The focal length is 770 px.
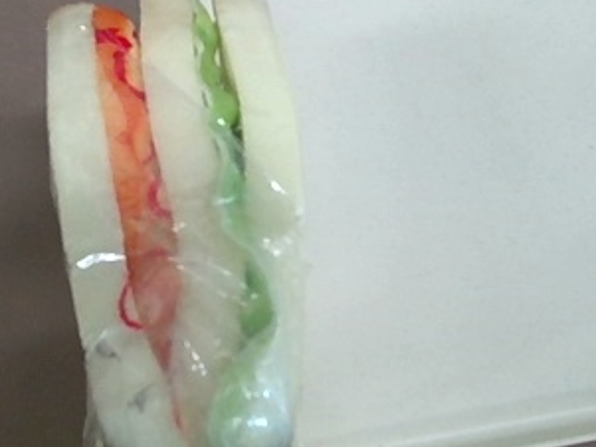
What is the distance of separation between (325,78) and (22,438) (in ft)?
0.664

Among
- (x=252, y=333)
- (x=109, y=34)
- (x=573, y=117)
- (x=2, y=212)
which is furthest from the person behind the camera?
(x=573, y=117)

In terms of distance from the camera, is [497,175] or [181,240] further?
[497,175]

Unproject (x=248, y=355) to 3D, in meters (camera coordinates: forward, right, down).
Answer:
(0.132, -0.009, 0.022)

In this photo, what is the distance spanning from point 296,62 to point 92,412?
0.214 metres

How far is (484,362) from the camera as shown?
352 mm

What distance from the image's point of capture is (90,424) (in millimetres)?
134

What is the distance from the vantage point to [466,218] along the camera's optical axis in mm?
340

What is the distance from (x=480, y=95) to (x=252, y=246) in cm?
21.8

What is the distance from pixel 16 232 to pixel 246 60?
19.8cm

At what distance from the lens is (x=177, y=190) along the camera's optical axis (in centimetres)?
13.8

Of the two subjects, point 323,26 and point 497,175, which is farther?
point 497,175

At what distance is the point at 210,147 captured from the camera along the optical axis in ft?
0.468

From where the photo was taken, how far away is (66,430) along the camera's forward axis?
33.5 cm

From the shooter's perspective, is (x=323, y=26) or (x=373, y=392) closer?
(x=323, y=26)

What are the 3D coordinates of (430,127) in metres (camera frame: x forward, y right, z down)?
(0.331, 0.057, -0.042)

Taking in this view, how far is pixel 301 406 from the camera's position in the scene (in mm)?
343

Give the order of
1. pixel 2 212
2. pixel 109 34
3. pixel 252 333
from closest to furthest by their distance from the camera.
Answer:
pixel 252 333 < pixel 109 34 < pixel 2 212

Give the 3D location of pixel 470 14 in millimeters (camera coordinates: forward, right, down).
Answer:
(325, 73, -89)

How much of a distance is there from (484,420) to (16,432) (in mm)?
206

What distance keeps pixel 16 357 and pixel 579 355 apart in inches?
9.81

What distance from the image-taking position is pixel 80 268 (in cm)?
13.4

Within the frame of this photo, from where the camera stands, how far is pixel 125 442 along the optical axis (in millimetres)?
123
